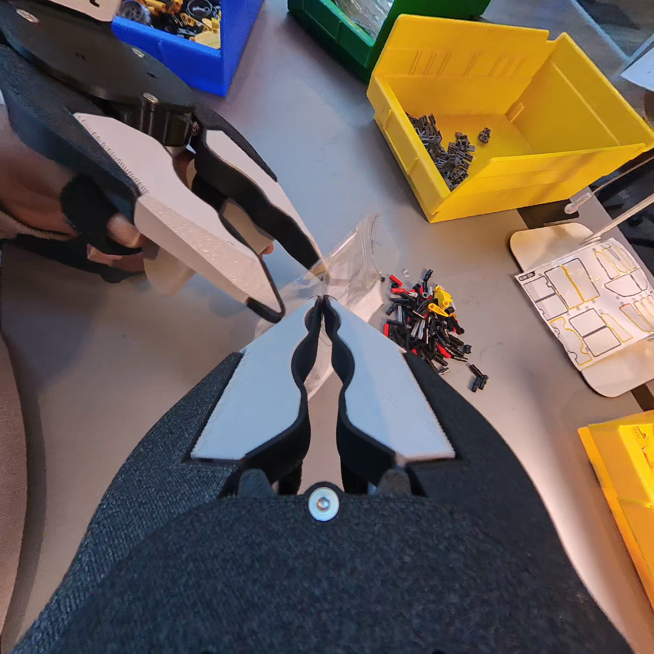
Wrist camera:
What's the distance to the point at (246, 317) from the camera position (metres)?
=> ~0.255m
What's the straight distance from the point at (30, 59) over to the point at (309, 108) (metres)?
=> ~0.350m
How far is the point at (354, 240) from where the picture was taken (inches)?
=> ~6.1in
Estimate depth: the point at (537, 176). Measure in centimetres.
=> ~31.0cm
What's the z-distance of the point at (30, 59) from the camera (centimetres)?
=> ~9.9cm
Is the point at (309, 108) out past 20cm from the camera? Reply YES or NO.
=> YES
